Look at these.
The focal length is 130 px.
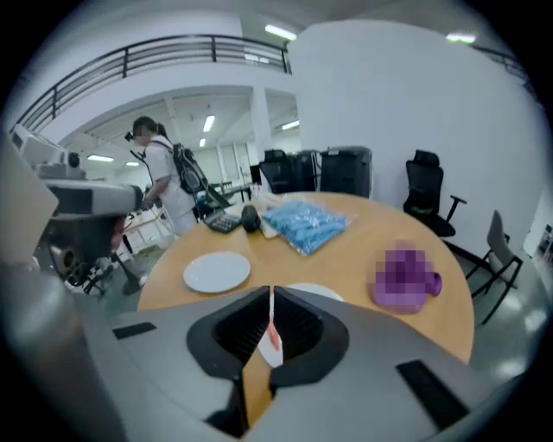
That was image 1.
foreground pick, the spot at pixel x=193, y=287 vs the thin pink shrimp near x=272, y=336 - The thin pink shrimp near x=272, y=336.
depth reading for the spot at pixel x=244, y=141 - 4788 mm.
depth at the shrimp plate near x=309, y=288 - 225 mm.
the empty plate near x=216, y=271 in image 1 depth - 292 mm.
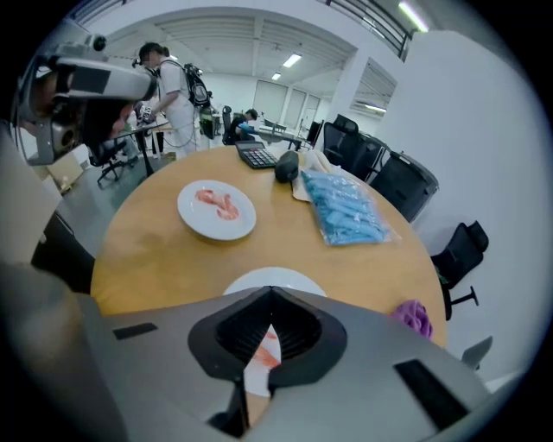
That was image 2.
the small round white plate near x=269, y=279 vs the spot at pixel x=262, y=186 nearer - The small round white plate near x=269, y=279.
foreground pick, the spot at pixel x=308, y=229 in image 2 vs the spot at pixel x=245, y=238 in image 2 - The spot at pixel x=245, y=238 in image 2.
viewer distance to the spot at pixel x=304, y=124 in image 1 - 2167 mm.
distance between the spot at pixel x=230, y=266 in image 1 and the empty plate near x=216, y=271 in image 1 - 38 mm.
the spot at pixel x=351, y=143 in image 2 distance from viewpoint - 1337 mm.
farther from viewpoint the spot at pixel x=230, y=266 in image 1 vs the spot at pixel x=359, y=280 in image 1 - The spot at pixel x=230, y=266 in image 1.
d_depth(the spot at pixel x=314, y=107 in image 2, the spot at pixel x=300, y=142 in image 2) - 1915 mm.
